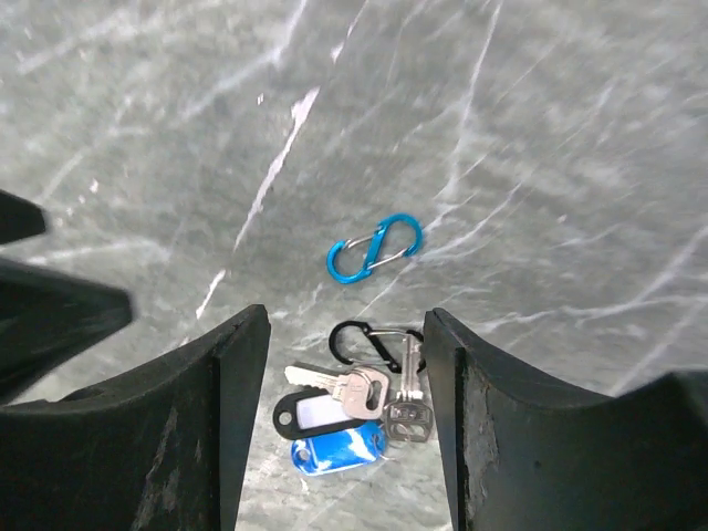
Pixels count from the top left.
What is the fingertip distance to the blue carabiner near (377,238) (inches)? Roughly 3.1 inches.
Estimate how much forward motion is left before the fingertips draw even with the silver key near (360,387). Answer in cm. Roughly 0.7 centimeters ahead of the tips.
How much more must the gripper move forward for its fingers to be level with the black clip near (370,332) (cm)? Roughly 2.9 centimeters ahead of the tips.
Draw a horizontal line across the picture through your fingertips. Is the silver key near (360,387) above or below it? In the picture, the silver key near (360,387) is below the fingertips.
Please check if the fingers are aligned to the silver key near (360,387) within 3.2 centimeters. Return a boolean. false
